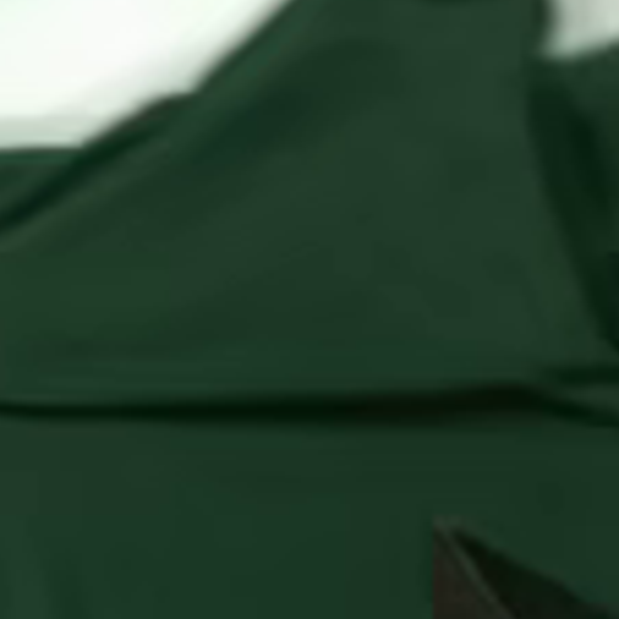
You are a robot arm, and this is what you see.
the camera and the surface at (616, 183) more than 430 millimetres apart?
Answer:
No.
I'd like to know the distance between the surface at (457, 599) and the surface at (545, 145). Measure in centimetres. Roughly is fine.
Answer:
I'd say 14 centimetres.
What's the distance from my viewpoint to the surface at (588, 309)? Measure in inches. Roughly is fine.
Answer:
The depth is 11 inches.
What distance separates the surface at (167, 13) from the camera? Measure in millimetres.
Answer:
Roughly 349 millimetres.
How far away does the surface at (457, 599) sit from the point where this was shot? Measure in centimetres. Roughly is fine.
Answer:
Depth: 18 centimetres.
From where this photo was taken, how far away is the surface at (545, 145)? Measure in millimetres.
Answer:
It's 294 millimetres away.
